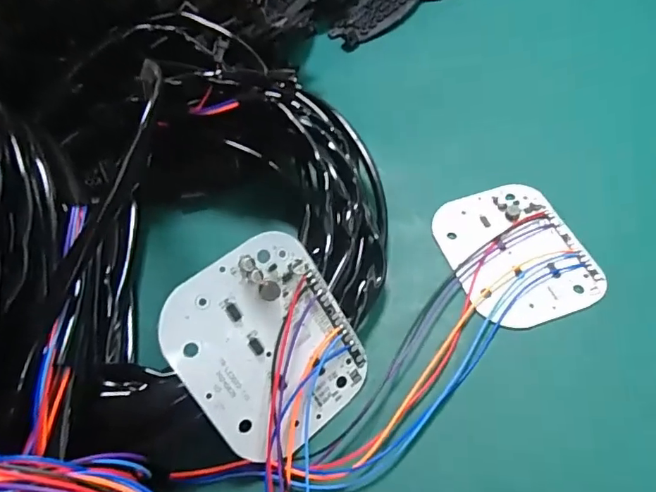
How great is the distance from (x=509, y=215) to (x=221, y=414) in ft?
0.724

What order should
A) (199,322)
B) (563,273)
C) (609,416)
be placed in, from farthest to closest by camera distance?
1. (609,416)
2. (563,273)
3. (199,322)

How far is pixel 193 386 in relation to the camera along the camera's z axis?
23.4 centimetres

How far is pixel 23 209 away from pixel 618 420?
534 mm

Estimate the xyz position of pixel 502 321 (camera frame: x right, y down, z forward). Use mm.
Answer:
(101, 44, 286)

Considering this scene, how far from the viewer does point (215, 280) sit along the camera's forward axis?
0.237m

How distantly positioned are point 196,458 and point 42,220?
15.1 cm

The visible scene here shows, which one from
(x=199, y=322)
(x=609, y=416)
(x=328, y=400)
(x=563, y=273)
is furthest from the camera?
(x=609, y=416)

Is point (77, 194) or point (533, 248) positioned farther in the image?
point (533, 248)

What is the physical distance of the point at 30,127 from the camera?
0.300m

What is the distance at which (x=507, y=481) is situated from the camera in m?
0.512

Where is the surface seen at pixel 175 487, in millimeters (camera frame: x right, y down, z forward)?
(-76, 121, 253)

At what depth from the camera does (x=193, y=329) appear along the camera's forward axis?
233mm

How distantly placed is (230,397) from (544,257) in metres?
0.207

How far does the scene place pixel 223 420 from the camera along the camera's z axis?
24.0 centimetres

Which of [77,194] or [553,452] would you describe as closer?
[77,194]

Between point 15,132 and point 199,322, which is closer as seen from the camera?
point 199,322

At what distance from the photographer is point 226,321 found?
0.239 m

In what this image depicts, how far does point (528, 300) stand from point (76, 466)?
245 mm

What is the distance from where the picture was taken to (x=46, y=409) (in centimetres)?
22.6

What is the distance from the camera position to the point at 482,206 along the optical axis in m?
0.342

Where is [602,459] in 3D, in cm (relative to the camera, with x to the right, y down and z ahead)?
(27.1, 21.2, 48.5)
